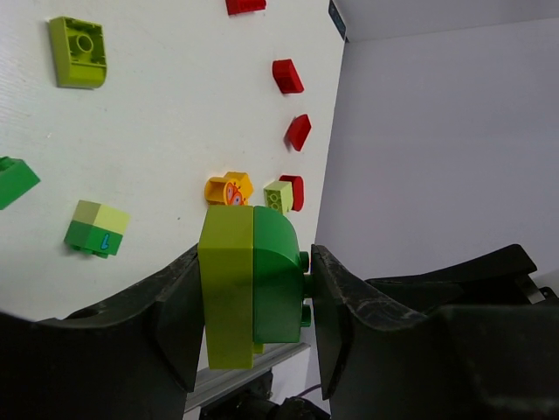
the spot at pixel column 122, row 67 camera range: 13 inches.
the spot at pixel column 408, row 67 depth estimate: 30 inches.
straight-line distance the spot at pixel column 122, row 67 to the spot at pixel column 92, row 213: 6 inches.
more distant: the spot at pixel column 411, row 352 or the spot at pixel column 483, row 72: The spot at pixel column 483, row 72.
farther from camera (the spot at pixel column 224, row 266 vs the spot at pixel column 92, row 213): The spot at pixel column 92, row 213.
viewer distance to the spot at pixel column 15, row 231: 10 inches.
